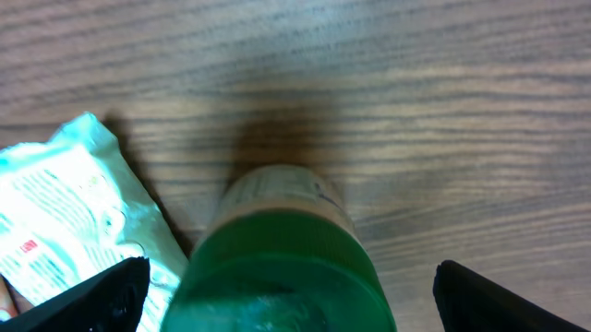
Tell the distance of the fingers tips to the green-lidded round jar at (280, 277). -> 1.2 inches from the fingertips.
